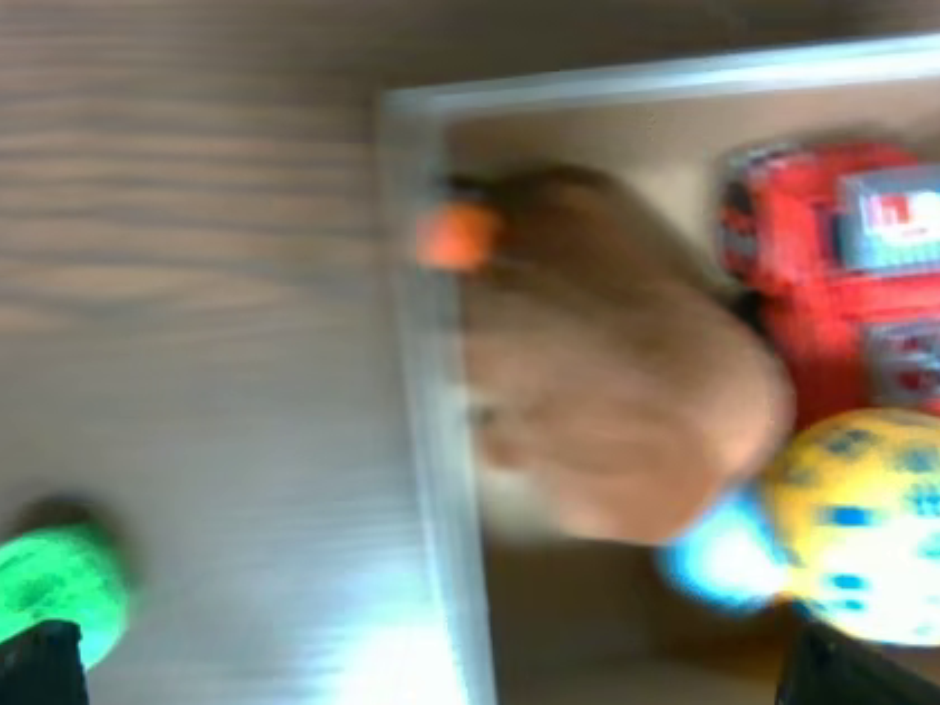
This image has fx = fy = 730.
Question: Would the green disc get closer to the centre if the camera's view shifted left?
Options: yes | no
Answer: yes

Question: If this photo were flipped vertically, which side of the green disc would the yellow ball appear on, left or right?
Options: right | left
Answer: right

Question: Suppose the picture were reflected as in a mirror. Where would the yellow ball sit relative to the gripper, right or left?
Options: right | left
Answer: left

